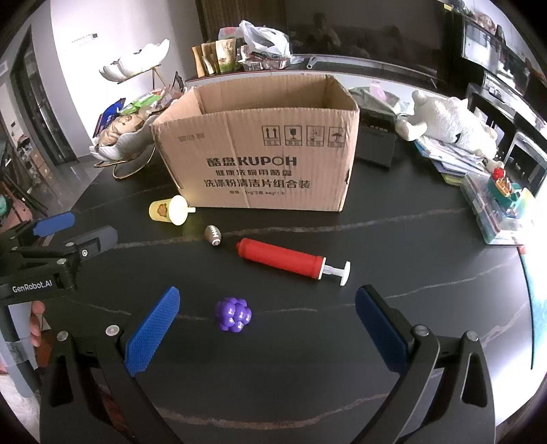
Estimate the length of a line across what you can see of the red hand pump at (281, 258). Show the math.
Physical span ≈ 13.1 cm
Endpoints: (235, 248), (349, 274)
Span in pixels = √((349 − 235)² + (274 − 248)²) = 117 px
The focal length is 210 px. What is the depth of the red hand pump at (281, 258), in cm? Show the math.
Distance = focal length × physical span ÷ span in pixels = 210 × 13.1 ÷ 117 = 23.5 cm
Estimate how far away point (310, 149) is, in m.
0.20
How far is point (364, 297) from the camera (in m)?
0.10
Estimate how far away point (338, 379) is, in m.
0.15
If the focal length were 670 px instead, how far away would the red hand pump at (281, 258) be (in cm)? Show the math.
Distance = focal length × physical span ÷ span in pixels = 670 × 13.1 ÷ 117 = 75.0 cm
